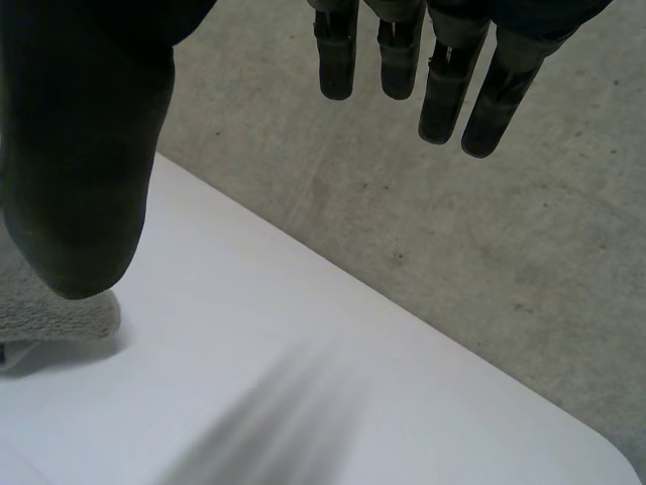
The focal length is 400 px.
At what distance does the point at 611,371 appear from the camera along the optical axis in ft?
1.954

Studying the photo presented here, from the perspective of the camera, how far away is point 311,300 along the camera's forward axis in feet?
1.888

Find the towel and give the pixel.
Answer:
[50,318]

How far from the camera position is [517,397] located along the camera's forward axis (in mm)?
598

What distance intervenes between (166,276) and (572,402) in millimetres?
639

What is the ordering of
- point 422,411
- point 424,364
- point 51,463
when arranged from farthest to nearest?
point 424,364 → point 422,411 → point 51,463

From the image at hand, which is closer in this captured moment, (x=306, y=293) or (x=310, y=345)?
(x=310, y=345)

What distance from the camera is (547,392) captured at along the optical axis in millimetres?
634

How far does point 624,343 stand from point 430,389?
0.318 metres

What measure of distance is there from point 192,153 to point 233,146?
0.101 m

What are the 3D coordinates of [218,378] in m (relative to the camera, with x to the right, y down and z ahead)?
(-0.094, 0.130, 0.371)

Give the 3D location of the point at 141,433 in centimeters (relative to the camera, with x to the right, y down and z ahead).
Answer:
(-13.1, 14.4, 29.1)

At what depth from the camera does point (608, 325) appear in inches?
23.12

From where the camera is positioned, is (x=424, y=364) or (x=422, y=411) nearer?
(x=422, y=411)

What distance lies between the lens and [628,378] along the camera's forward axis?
589mm

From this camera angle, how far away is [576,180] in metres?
0.571

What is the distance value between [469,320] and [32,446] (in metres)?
0.595

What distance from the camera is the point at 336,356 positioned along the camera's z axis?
1.592ft
